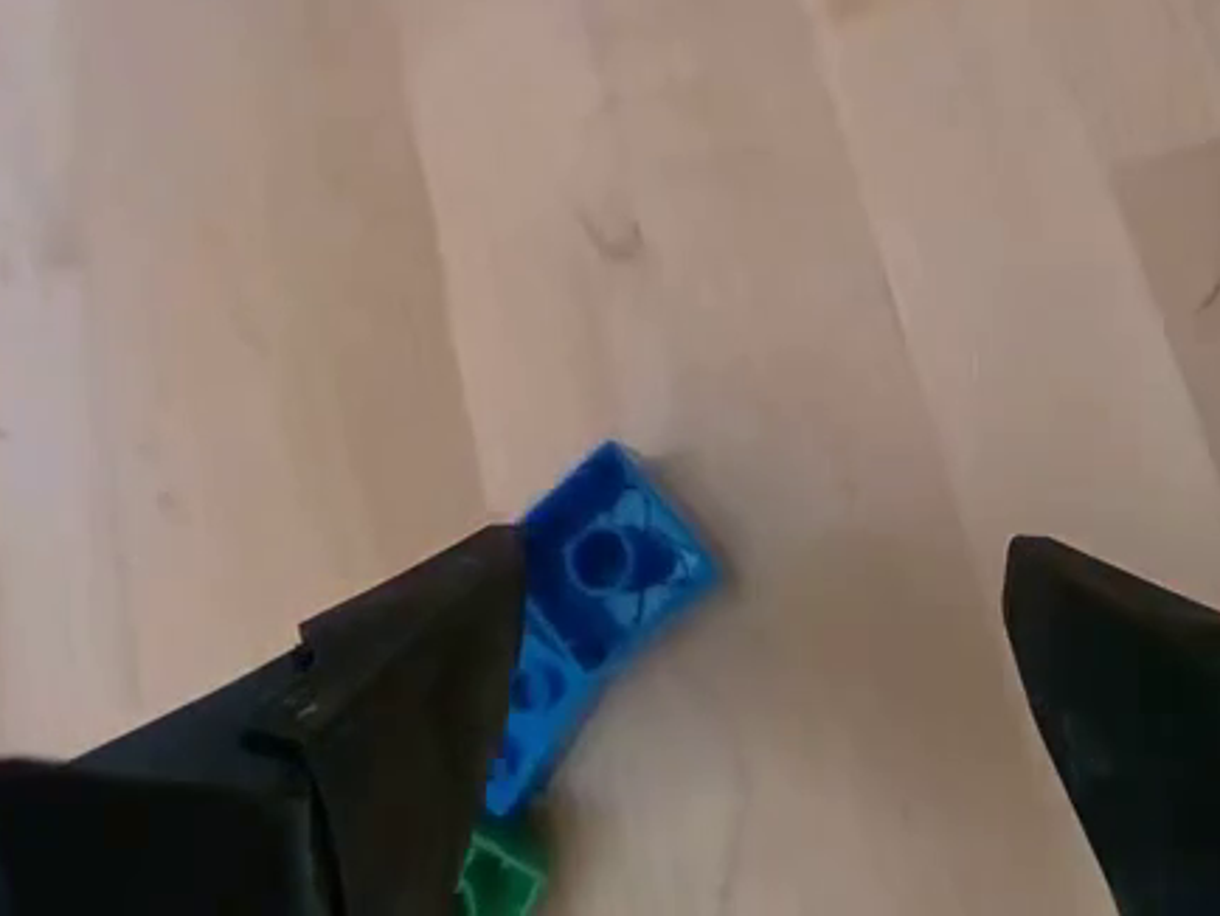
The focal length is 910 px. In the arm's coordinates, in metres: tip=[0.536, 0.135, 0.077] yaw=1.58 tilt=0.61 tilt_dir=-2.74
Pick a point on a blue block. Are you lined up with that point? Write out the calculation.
Blue block: pixel (597, 619)
Where the gripper would land if it went straight down: (844, 590)
Error right in the image ~ -0.043 m
Error up in the image ~ -0.006 m
Image right, in the arm's axes = (cos(yaw), sin(yaw)) = (cos(1.58), sin(1.58)) = (-0.009, 1.000)
Image up, in the arm's axes = (-sin(yaw), cos(yaw)) = (-1.000, -0.009)
Move = error right * image right + error up * image up = -0.043 * (-0.009, 1.000) + (-0.006) * (-1.000, -0.009) = (0.006, -0.043) m
Target = tip + move = (0.536, 0.135) + (0.006, -0.043) = (0.542, 0.092) m
Length of the move = sqrt(0.006**2 + (-0.043)**2) = 0.043 m
Lined up (within 0.02 m)? 0.043 >= 0.02, so no
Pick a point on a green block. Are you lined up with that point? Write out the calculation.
Green block: pixel (501, 872)
Where the gripper would land if it went straight down: (844, 590)
Error right in the image ~ -0.062 m
Error up in the image ~ -0.050 m
Image right, in the arm's axes = (cos(yaw), sin(yaw)) = (cos(1.58), sin(1.58)) = (-0.009, 1.000)
Image up, in the arm's axes = (-sin(yaw), cos(yaw)) = (-1.000, -0.009)
Move = error right * image right + error up * image up = -0.062 * (-0.009, 1.000) + (-0.050) * (-1.000, -0.009) = (0.051, -0.062) m
Target = tip + move = (0.536, 0.135) + (0.051, -0.062) = (0.587, 0.073) m
Length of the move = sqrt(0.051**2 + (-0.062)**2) = 0.080 m
Lined up (within 0.02 m)? 0.080 >= 0.02, so no
